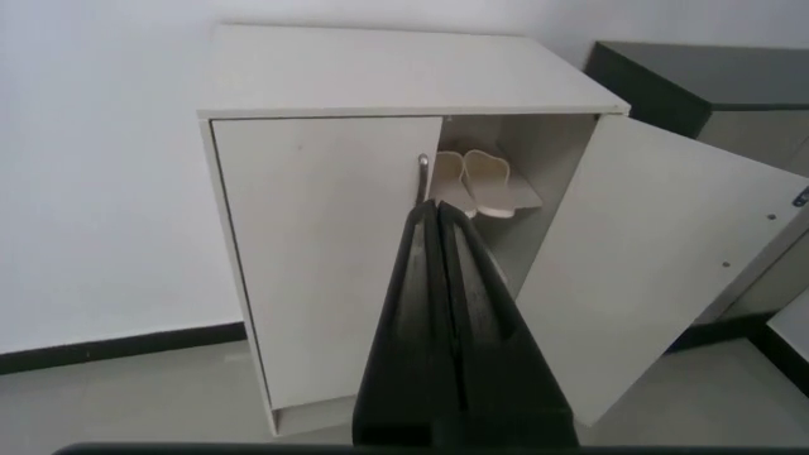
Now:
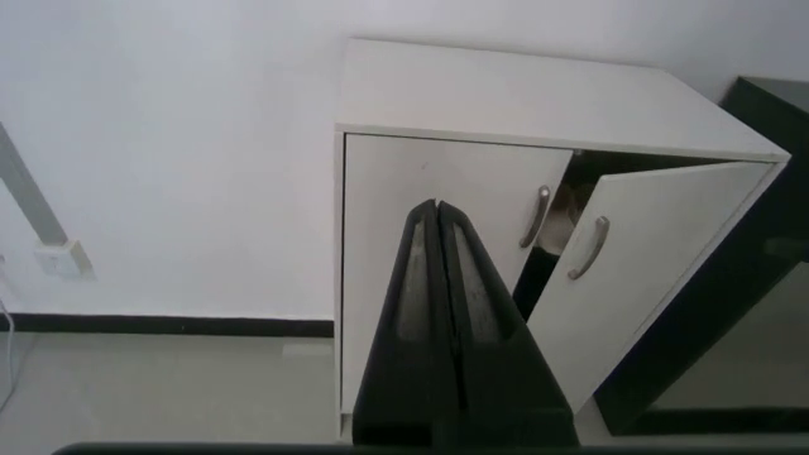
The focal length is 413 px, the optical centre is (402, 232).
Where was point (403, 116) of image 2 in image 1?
[272, 98]
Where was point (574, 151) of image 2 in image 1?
[444, 117]
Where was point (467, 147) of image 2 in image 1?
[339, 123]
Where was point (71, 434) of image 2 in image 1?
out of view
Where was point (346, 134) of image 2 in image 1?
[212, 121]
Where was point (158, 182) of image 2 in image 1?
[28, 199]
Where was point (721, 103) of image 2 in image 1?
[584, 65]
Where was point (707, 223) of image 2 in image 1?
[576, 173]
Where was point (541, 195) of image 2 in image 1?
[421, 163]
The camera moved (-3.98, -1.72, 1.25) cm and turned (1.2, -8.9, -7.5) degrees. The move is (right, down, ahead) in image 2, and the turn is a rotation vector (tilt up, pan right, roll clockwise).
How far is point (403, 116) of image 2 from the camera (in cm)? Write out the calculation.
Match in image 1: (272, 98)
Lens distortion: small
Without the rotation = (272, 98) rotated by (-1.2, 8.9, 7.5) degrees = (357, 101)
Disparity in x = 357 − 403 = -46 px
Pixels from centre = 357 − 402 = -45 px
Depth = (focal length × move right − pixels from centre × move ahead) / disparity = (413 × (-3.98) − (-45) × 1.25) / (-46) = (-1643.74 − (-56.25)) / (-46) = -1587.49 / (-46) = 34.5 cm
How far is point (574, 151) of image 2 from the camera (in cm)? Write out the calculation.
Match in image 1: (444, 117)
Lens distortion: small
Without the rotation = (444, 117) rotated by (-1.2, 8.9, 7.5) degrees = (524, 134)
Disparity in x = 524 − 574 = -50 px
Pixels from centre = 524 − 402 = 122 px
Depth = (focal length × move right − pixels from centre × move ahead) / disparity = (413 × (-3.98) − 122 × 1.25) / (-50) = (-1643.74 − 152.5) / (-50) = -1796.24 / (-50) = 35.9 cm
